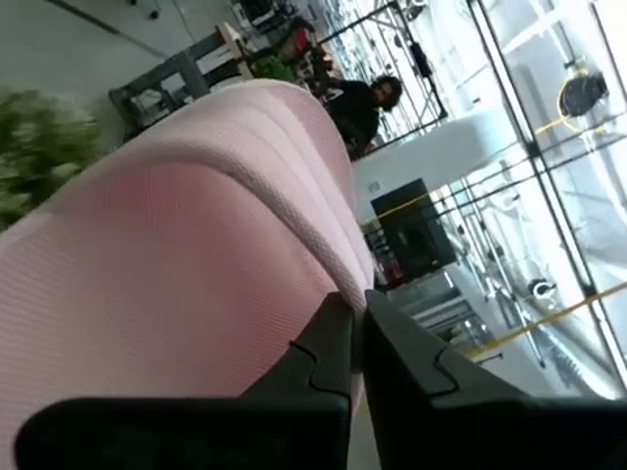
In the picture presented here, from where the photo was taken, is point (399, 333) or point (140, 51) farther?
point (140, 51)

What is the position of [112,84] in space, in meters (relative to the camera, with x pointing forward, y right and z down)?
(2.595, -1.241, -0.933)

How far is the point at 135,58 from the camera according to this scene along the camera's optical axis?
304.6 cm

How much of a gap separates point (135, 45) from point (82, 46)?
29.30 inches

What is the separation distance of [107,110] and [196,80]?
0.540 m

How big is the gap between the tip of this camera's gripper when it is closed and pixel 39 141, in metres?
0.266

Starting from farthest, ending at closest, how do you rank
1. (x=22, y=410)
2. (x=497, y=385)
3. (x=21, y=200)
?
(x=21, y=200) → (x=22, y=410) → (x=497, y=385)

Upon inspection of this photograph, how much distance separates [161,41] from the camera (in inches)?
140.31

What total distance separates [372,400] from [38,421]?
0.213 feet

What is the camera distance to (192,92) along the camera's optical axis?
2431mm

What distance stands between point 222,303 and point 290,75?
2.609 meters

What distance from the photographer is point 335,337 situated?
0.253ft

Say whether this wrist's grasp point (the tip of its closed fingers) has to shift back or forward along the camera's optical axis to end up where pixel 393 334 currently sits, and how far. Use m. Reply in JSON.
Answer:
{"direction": "back", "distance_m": 0.031}

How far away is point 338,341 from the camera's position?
0.075 metres

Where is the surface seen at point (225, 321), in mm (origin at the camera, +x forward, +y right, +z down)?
(150, -31, 31)

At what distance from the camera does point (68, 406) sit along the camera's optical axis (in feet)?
0.114

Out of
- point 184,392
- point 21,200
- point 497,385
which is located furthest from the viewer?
point 21,200

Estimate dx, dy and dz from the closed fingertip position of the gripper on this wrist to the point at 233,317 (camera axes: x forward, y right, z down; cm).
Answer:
(4.1, -3.9, 1.0)

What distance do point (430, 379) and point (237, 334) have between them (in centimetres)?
9.9

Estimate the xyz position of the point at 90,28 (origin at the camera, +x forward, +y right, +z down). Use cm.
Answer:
(260.8, -138.9, -129.0)

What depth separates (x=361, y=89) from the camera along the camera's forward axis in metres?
2.854

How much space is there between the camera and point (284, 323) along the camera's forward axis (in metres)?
0.150

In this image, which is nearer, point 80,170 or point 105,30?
point 80,170

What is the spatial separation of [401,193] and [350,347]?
2.613 meters

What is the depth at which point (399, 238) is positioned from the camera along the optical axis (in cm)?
266.4

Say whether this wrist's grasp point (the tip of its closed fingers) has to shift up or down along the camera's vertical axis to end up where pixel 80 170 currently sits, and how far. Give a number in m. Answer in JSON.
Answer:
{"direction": "up", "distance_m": 0.063}
